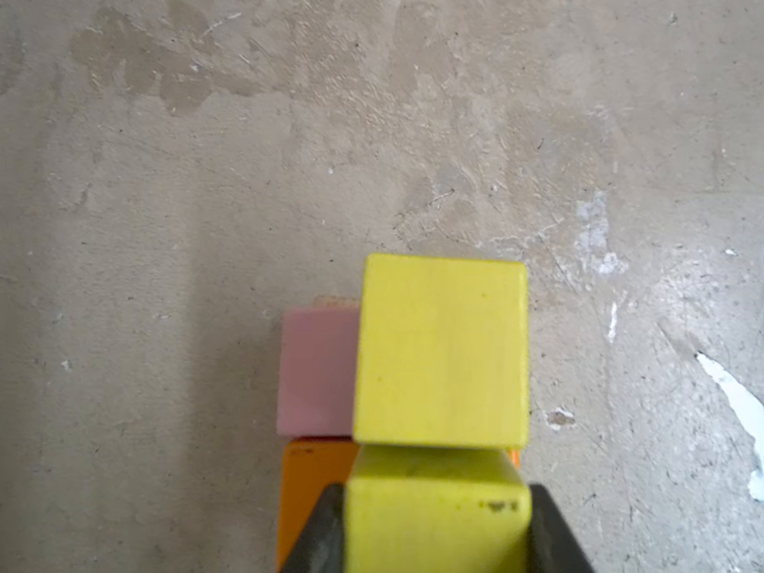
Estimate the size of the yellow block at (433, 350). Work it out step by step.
Physical size ≈ 2.9 cm
Edge pixels: (359, 348), (527, 354)
Apparent size = √((527 - 359)² + (354 - 348)²) = 168 px
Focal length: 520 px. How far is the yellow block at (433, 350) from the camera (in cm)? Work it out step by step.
Distance from the camera = focal length · physical size / apparent size = 520 · 2.9 / 168 = 9.0 cm
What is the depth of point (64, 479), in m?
0.164
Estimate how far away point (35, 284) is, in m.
0.178
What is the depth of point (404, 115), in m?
0.198
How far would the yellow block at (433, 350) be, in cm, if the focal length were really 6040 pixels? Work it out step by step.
Distance from the camera = focal length · physical size / apparent size = 6040 · 2.9 / 168 = 104.3 cm
